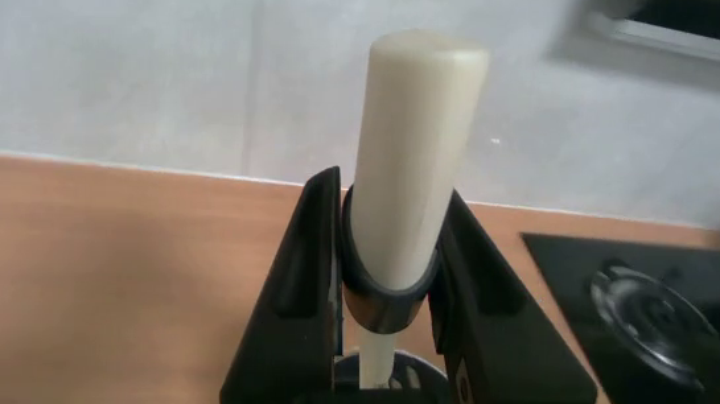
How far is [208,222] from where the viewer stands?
62.6 centimetres

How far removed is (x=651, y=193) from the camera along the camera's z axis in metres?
0.843

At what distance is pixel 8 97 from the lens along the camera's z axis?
60.0 centimetres

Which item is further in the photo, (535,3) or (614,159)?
(614,159)

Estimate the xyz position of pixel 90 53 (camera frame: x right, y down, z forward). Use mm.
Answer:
(-373, -206, 577)

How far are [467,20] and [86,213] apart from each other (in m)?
0.583

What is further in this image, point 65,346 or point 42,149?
point 42,149

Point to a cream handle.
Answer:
(416, 136)

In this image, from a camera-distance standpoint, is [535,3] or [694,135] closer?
[535,3]

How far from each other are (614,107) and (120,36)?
75.1 cm

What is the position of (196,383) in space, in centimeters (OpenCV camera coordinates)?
(-17.8, 19.7, 45.5)

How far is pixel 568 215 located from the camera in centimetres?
86.5

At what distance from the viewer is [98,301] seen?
0.490m

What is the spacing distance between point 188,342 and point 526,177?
0.649 metres

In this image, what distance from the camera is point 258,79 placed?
0.636 m

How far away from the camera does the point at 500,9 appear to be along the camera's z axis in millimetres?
575

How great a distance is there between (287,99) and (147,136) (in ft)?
0.775

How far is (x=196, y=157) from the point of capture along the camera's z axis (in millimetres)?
718
